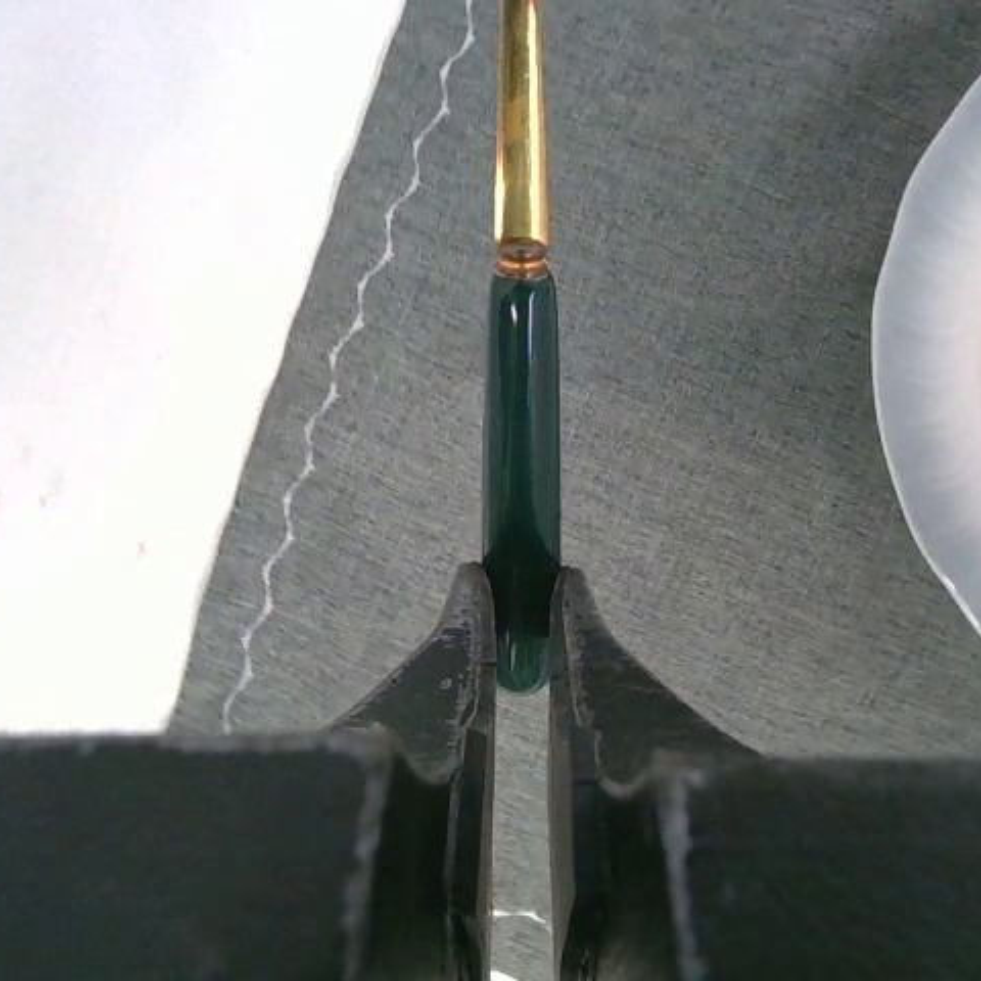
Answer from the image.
true width of the glossy green rounded utensil handle = 13 millimetres
the glossy green rounded utensil handle longest visible dimension = 75 millimetres
the glossy green rounded utensil handle distance from lens = 140 millimetres
